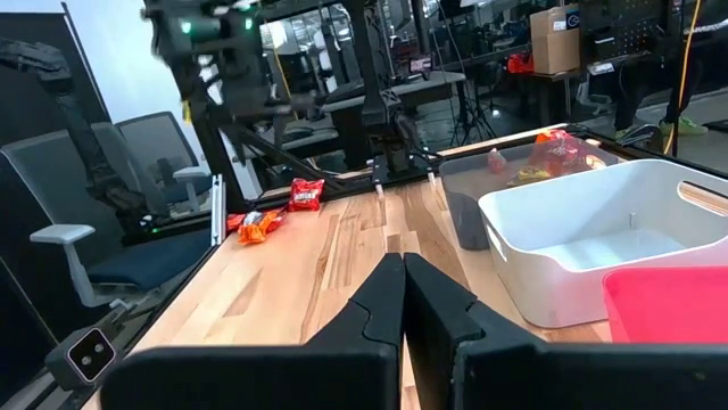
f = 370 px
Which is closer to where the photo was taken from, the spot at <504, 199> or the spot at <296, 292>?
The spot at <504, 199>.
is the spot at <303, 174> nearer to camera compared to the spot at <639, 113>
Yes.
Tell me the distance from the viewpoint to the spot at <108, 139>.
1.71 metres.
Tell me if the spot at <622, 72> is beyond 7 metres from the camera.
No.
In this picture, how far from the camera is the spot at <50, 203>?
1.55 metres.
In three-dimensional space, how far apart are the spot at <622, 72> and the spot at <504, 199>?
2.99 metres.
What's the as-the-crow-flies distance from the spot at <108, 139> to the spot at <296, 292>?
1.73 metres.
